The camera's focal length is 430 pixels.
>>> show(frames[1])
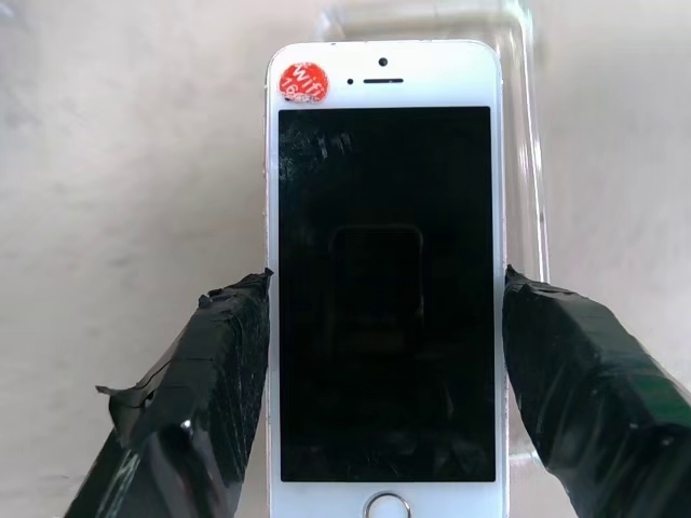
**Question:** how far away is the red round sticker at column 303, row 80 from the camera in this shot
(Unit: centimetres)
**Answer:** 9.6

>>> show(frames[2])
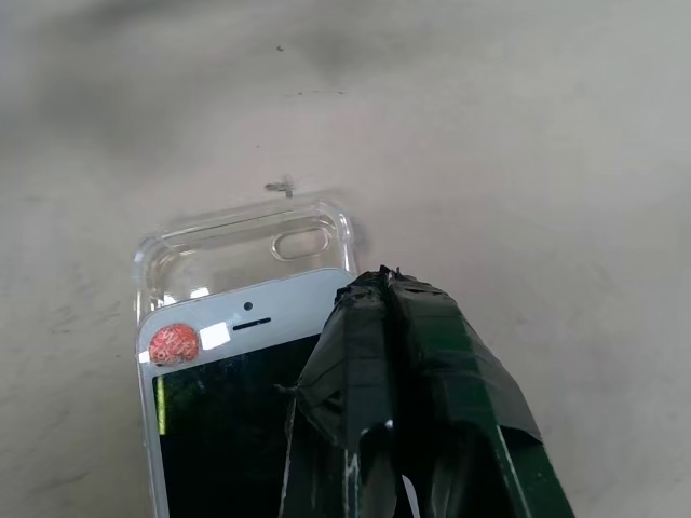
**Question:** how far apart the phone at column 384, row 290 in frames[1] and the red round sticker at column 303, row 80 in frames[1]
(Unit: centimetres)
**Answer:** 5.1

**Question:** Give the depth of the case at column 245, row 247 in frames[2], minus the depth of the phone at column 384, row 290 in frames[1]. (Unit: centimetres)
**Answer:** 3.2

